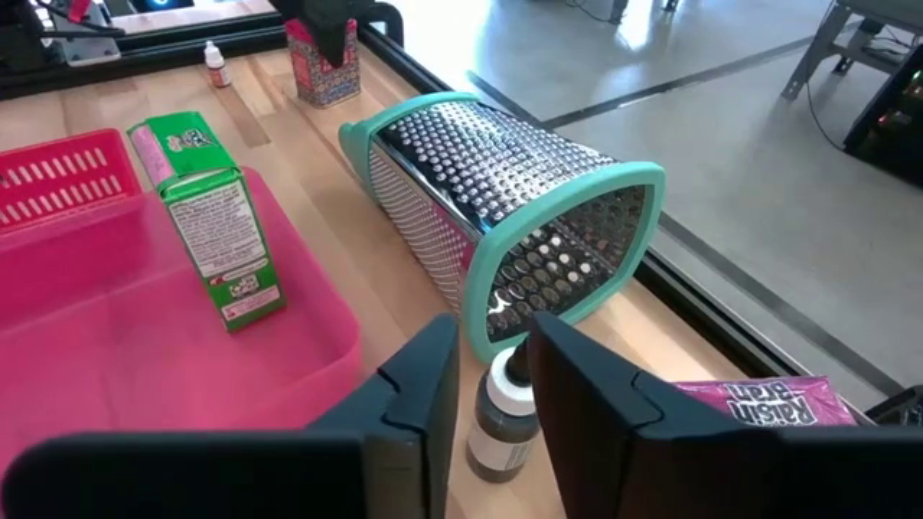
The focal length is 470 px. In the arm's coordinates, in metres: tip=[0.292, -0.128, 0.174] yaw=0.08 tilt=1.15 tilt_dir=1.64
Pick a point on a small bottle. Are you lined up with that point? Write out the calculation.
Small bottle: pixel (505, 427)
Where the gripper would land if it went straight down: below the picture
Error right in the picture: about 0.014 m
Error up in the picture: about 0.031 m
Picture right, in the arm's axes = (cos(yaw), sin(yaw)) = (cos(0.08), sin(0.08)) = (0.997, 0.080)
Picture up, in the arm's axes = (-sin(yaw), cos(yaw)) = (-0.080, 0.997)
Move = error right * picture right + error up * picture up = 0.014 * (0.997, 0.080) + 0.031 * (-0.080, 0.997) = (0.011, 0.032) m
Goal = tip + move = (0.292, -0.128) + (0.011, 0.032) = (0.303, -0.096) m
Length of the move = sqrt(0.011^2 + 0.032^2) = 0.034 m
Lined up (within 0.02 m)? 0.034 >= 0.02, so no
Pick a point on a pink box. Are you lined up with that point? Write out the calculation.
Pink box: pixel (123, 361)
Where the gripper would land if it went straight down: below the picture
Error right in the picture: about -0.221 m
Error up in the picture: about 0.098 m
Picture right, in the arm's axes = (cos(yaw), sin(yaw)) = (cos(0.08), sin(0.08)) = (0.997, 0.080)
Picture up, in the arm's axes = (-sin(yaw), cos(yaw)) = (-0.080, 0.997)
Move = error right * picture right + error up * picture up = -0.221 * (0.997, 0.080) + 0.098 * (-0.080, 0.997) = (-0.228, 0.080) m
Goal = tip + move = (0.292, -0.128) + (-0.228, 0.080) = (0.064, -0.048) m
Length of the move = sqrt((-0.228)^2 + 0.080^2) = 0.242 m
Lined up (within 0.02 m)? 0.242 >= 0.02, so no
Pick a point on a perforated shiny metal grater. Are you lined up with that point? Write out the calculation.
Perforated shiny metal grater: pixel (524, 214)
Where the gripper would land if it went straight down: below the picture
Error right in the picture: about 0.025 m
Error up in the picture: about 0.119 m
Picture right, in the arm's axes = (cos(yaw), sin(yaw)) = (cos(0.08), sin(0.08)) = (0.997, 0.080)
Picture up, in the arm's axes = (-sin(yaw), cos(yaw)) = (-0.080, 0.997)
Move = error right * picture right + error up * picture up = 0.025 * (0.997, 0.080) + 0.119 * (-0.080, 0.997) = (0.015, 0.121) m
Goal = tip + move = (0.292, -0.128) + (0.015, 0.121) = (0.307, -0.007) m
Length of the move = sqrt(0.015^2 + 0.121^2) = 0.122 m
Lined up (within 0.02 m)? 0.122 >= 0.02, so no
